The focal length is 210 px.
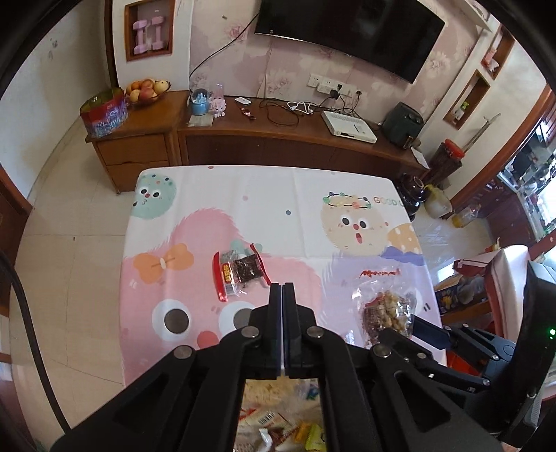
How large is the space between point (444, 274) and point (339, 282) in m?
1.57

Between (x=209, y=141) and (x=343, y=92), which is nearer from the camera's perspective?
(x=209, y=141)

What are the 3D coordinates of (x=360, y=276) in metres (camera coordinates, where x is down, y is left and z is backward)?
(0.077, -0.161, -0.383)

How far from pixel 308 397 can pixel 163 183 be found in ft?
1.52

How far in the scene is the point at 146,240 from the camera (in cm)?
33.0

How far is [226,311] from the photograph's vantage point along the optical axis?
30.9 centimetres

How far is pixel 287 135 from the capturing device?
1014 mm

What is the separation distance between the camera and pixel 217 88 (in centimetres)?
93.0

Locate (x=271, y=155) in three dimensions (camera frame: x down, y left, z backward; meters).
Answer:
(-0.449, 0.030, -1.145)

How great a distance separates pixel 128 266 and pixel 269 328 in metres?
0.33

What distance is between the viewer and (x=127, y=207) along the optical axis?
1019mm

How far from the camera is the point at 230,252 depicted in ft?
1.16

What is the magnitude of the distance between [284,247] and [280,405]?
0.26 meters

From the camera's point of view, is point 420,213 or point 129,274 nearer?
point 129,274

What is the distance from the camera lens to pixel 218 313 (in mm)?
304

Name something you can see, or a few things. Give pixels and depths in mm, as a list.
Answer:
- tablecloth (278, 208): 416 mm
- dark snack pack (240, 275): 330 mm

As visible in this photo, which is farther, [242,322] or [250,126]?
[250,126]

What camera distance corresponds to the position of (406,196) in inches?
47.16
